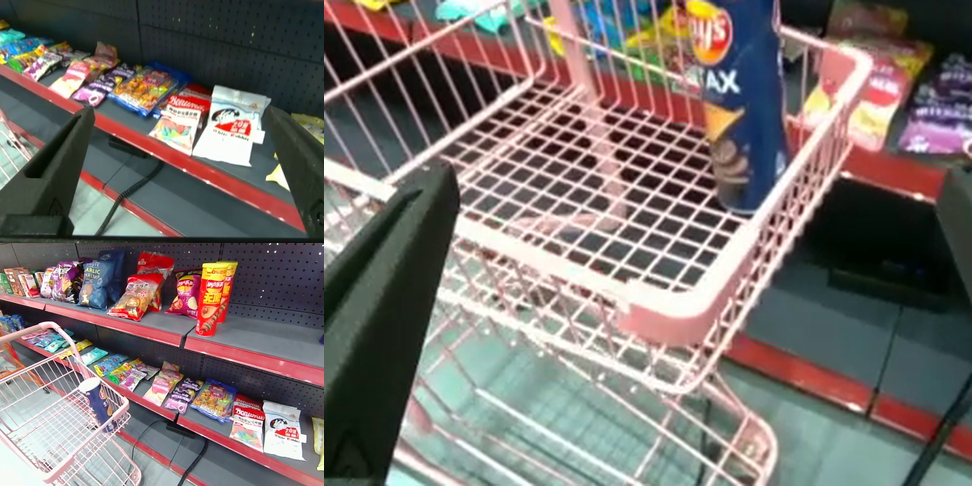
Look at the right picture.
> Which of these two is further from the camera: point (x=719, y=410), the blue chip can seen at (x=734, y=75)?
point (x=719, y=410)
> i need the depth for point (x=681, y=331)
approximately 31 centimeters
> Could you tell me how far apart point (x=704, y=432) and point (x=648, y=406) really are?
approximately 11 centimeters
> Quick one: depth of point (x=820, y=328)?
approximately 103 centimeters
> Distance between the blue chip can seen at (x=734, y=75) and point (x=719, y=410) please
approximately 70 centimeters
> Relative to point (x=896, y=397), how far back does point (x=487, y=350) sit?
approximately 19 centimeters
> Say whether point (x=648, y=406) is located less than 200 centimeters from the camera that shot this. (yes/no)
yes
